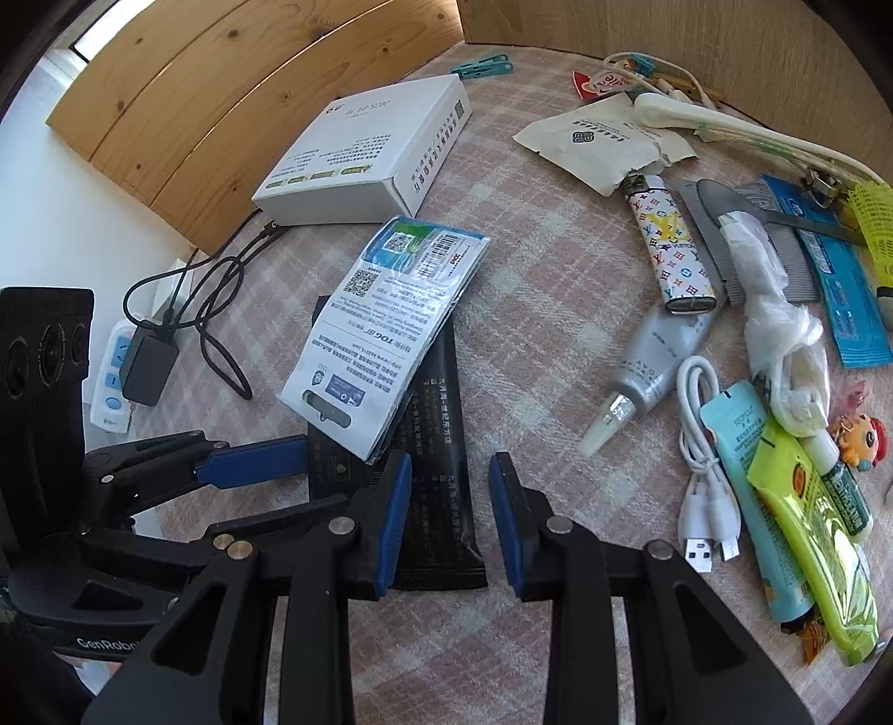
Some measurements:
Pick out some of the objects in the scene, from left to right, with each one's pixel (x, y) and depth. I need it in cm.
white plastic package: [351, 376], 13.4 cm
white cardboard box: [375, 155], 15.4 cm
black plastic packet: [440, 551], 11.5 cm
silver squeeze tube: [646, 372], 10.6 cm
patterned lighter: [685, 284], 10.1 cm
white USB cable: [710, 512], 8.4 cm

